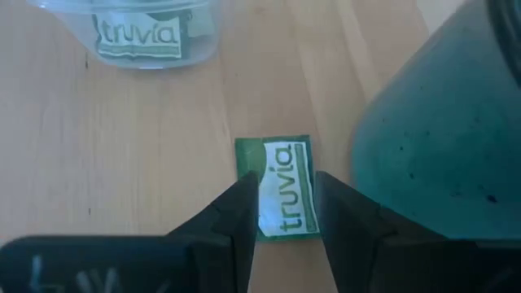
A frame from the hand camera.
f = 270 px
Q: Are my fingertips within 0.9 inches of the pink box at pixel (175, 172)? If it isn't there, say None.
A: None
Q: Does the photo show a flat packet?
A: yes
